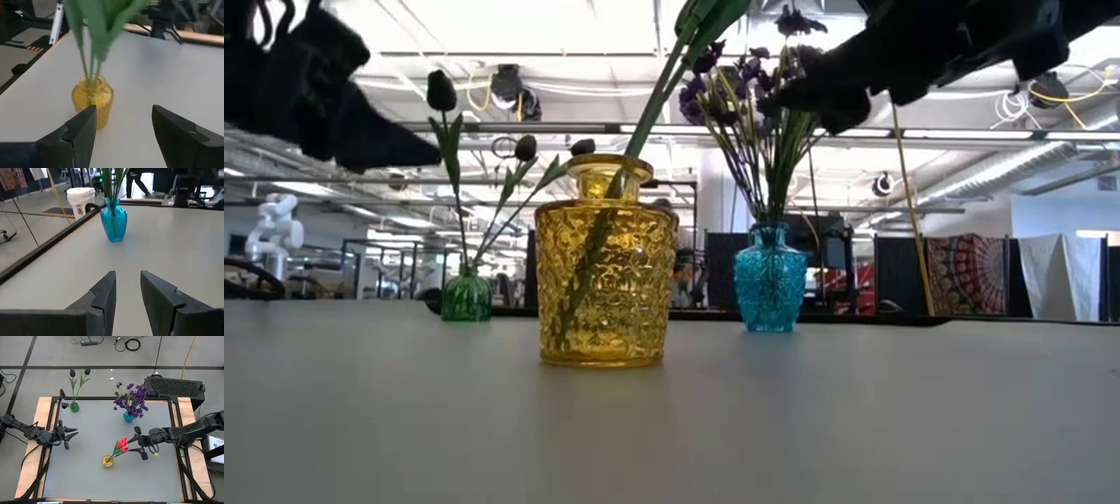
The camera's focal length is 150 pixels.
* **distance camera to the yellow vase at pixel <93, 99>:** 24cm
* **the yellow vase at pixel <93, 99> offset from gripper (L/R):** 4cm left
